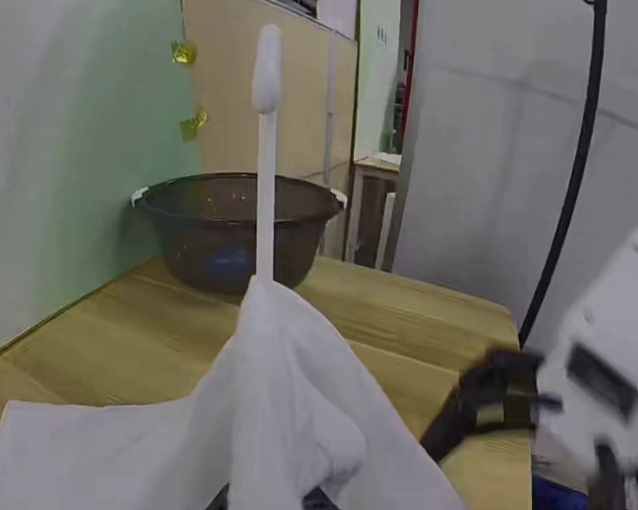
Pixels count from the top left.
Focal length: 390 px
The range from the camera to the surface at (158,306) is 60 centimeters.
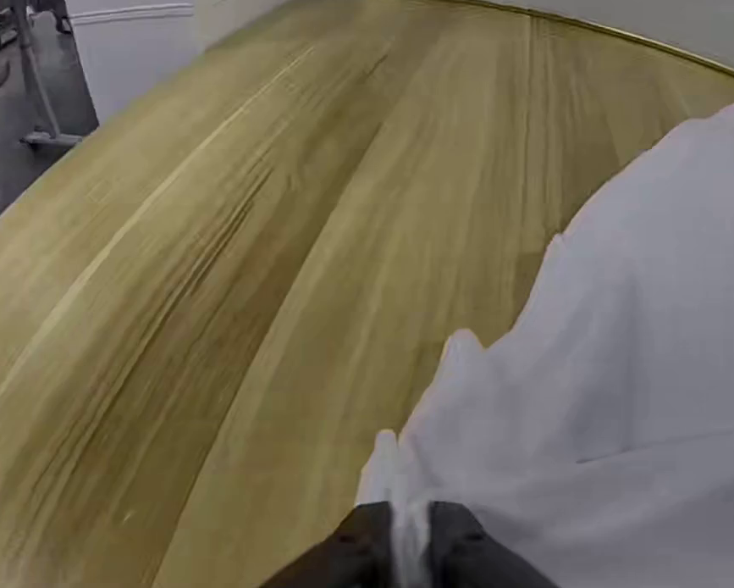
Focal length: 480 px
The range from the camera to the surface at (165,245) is 19 centimeters.
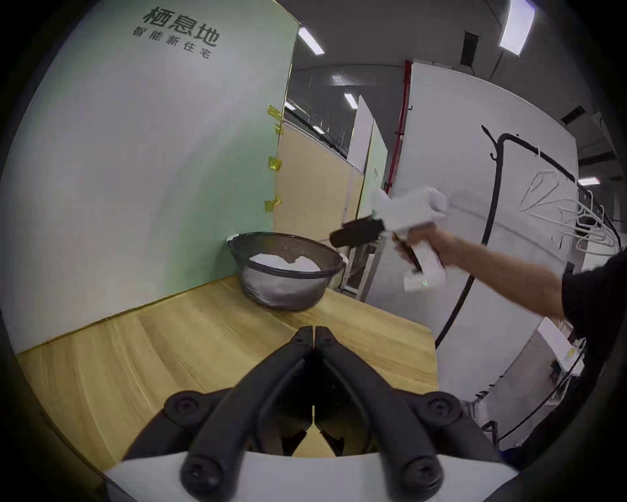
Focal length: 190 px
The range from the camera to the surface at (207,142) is 43 centimeters.
